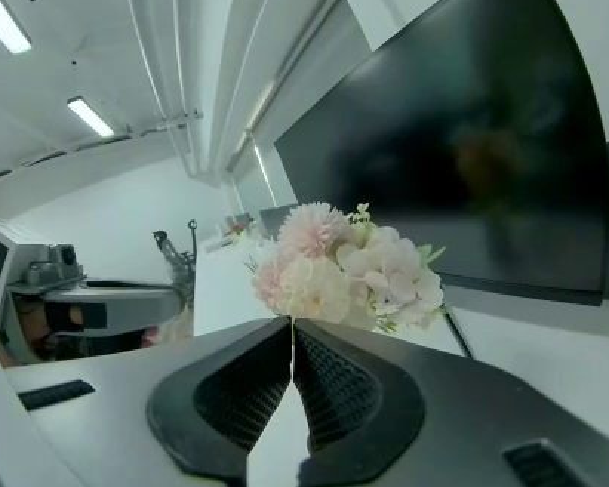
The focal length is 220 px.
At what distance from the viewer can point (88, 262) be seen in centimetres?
291.1

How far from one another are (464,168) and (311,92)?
1.000m

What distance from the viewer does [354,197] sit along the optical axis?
413 mm

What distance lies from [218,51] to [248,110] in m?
0.604

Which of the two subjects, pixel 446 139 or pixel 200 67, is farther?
pixel 200 67

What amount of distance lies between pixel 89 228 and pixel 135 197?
3.318 feet

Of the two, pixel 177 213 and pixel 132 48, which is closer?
pixel 132 48

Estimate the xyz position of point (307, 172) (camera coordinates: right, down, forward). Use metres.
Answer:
(0.008, -0.166, 0.506)

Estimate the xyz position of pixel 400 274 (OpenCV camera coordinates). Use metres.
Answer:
(0.063, 0.022, 0.144)

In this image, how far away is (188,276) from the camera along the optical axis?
273.7 centimetres

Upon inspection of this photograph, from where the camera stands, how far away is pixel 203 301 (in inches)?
35.51

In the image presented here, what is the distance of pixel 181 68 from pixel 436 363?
160.8 cm

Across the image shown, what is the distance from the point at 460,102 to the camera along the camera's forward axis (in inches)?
7.29

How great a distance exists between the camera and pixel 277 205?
2057mm

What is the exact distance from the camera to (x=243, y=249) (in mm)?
1693

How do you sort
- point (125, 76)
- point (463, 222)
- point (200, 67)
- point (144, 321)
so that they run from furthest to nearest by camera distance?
point (125, 76) > point (200, 67) > point (463, 222) > point (144, 321)

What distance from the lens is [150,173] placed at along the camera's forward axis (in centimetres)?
326.1

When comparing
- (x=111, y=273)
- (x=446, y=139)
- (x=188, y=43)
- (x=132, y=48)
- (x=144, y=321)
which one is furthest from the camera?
(x=111, y=273)

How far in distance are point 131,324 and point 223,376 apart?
131 millimetres

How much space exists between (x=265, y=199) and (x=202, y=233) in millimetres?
1830

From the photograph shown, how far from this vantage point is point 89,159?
2871mm

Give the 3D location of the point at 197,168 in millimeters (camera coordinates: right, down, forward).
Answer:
(-1813, -1241, 3394)

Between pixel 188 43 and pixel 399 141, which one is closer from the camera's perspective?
pixel 399 141
